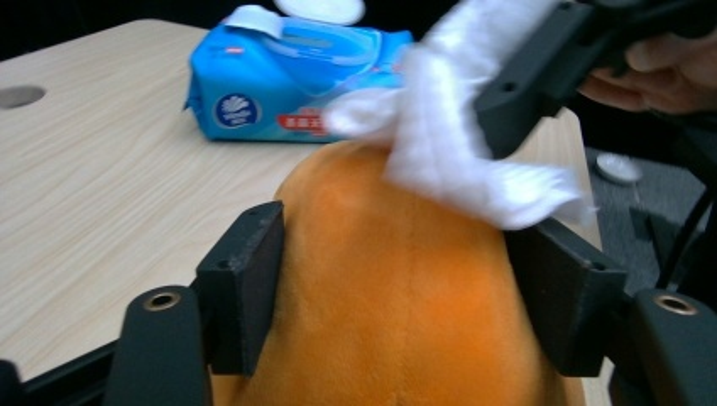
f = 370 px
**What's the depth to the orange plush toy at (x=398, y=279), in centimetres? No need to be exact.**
8 centimetres

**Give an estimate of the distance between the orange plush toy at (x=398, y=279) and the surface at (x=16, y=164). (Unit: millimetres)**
329 millimetres

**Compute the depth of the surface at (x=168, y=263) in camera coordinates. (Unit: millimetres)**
216 millimetres

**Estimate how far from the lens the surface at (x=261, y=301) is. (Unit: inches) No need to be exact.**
3 inches

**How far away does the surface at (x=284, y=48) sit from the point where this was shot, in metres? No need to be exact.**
0.29 metres

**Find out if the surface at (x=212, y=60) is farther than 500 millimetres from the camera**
Nope

